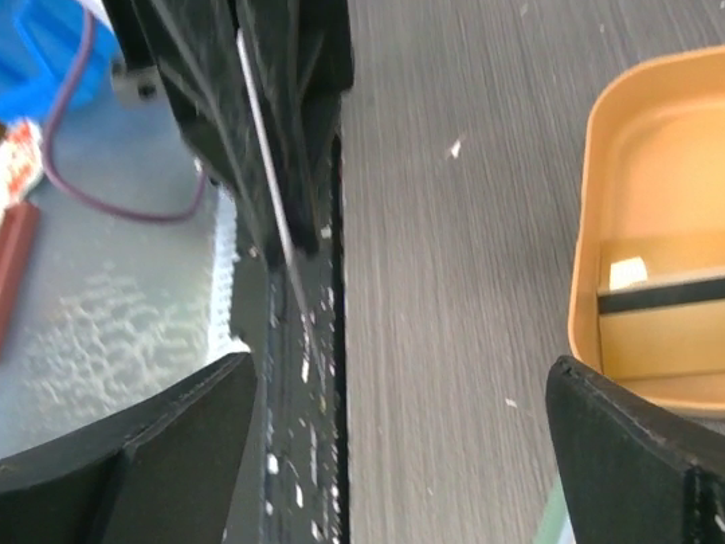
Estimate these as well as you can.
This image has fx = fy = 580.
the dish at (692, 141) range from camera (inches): 12.6
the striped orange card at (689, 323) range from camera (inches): 11.3
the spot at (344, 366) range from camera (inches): 16.2
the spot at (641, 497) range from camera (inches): 3.4
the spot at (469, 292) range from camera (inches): 14.7
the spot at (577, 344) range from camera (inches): 11.0
